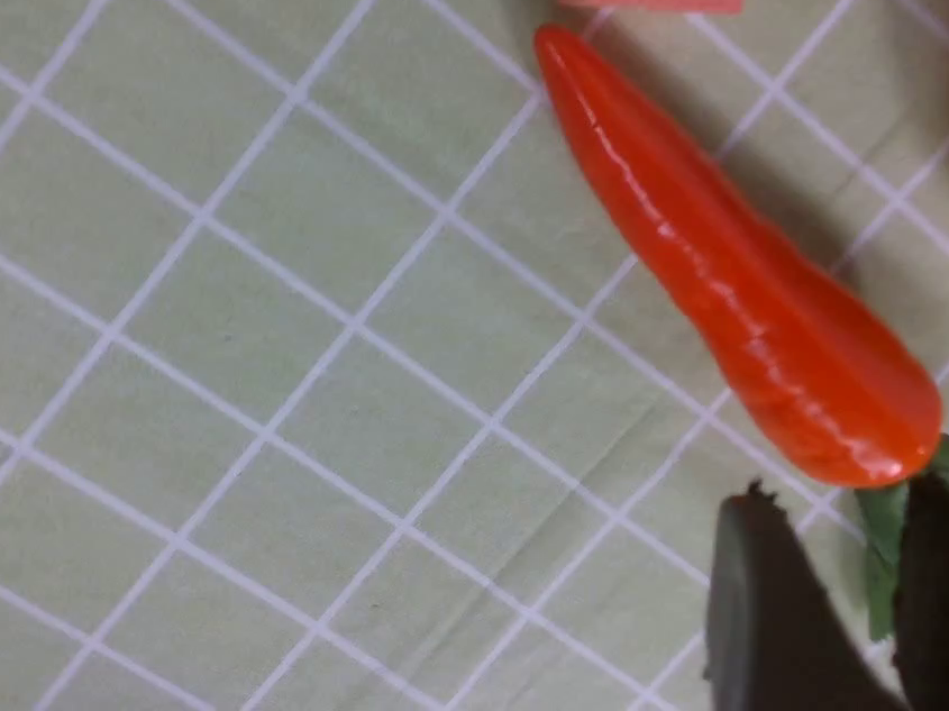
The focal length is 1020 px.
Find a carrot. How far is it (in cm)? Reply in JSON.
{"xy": [738, 273], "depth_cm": 24.9}
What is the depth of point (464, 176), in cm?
26.9
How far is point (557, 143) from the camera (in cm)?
27.1
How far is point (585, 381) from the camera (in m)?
0.29
